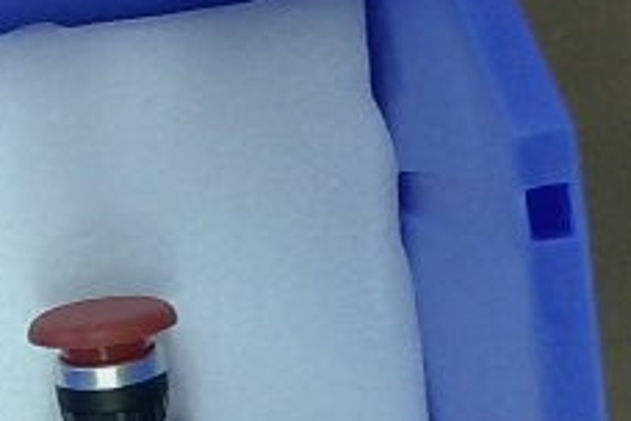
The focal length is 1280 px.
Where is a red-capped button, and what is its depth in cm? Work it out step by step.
Location: (112, 330)
Edge pixels: (29, 330), (161, 330)
Span in the image = 161 − 29 = 132 px
Actual span ≈ 3.3 cm
Distance from the camera = focal length × actual span / span in the image = 1280 × 3.3 / 132 = 32.0 cm
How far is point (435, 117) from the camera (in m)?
0.29
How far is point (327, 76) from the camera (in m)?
0.34
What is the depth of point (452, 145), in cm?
27.9
